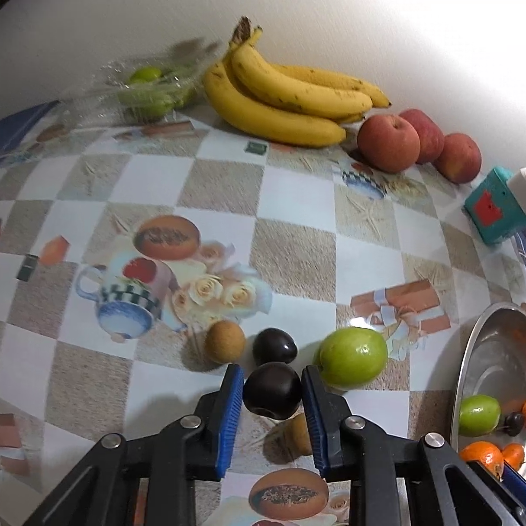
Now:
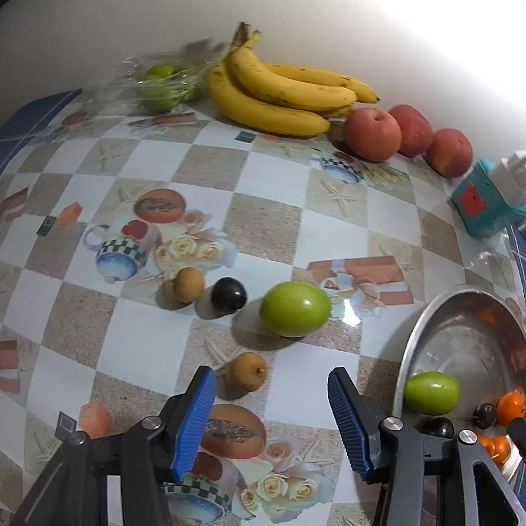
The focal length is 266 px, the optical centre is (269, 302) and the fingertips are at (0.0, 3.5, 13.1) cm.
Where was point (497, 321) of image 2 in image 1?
[522, 332]
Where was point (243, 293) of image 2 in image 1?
[292, 346]
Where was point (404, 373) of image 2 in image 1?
[458, 406]
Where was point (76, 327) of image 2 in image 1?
[85, 400]
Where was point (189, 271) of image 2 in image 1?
[225, 326]
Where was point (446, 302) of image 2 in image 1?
[485, 324]
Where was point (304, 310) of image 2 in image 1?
[365, 358]
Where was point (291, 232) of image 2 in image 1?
[328, 262]
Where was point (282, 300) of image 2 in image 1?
[342, 352]
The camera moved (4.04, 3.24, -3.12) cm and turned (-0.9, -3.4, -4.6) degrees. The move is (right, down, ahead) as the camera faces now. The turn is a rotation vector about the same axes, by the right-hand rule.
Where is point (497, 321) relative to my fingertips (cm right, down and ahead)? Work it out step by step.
Match in image 1: (522, 332)
Lens distortion: too large to triangulate
Depth ≈ 21.5 cm
Right of the camera ≈ 25.5 cm
Down from the camera ≈ 2.2 cm
Offset = (right, down, depth) - fingertips = (25.5, 2.2, 21.5) - (0.0, 3.5, 13.1) = (25.5, -1.3, 8.4) cm
Between the fingers? no
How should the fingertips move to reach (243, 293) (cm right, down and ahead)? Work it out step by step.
Match in image 1: (292, 346)
Lens distortion: small
Without the rotation = (292, 346) rotated by (0.9, 3.4, 4.6) degrees = (304, 344)
Disparity in x = 304 - 243 = 61 px
Pixels from centre = 304 - 269 = 35 px
Depth = (focal length * move right - pixels from centre * move ahead) / disparity = (266 * 4.04 - 35 * (-3.12)) / 61 = (1074.64 - (-109.2)) / 61 = 1183.84 / 61 = 19.4 cm
Right of the camera = (x - centre x) * depth / focal length = (243 - 269) * 19.4 / 266 = -1.9 cm
Down from the camera = (y - centre y) * depth / focal length = (293 - 302) * 19.4 / 266 = -0.7 cm
Offset = (right, down, depth) - fingertips = (-1.9, -0.7, 19.4) - (0.0, 3.5, 13.1) = (-1.9, -4.2, 6.3) cm
Between the fingers? no
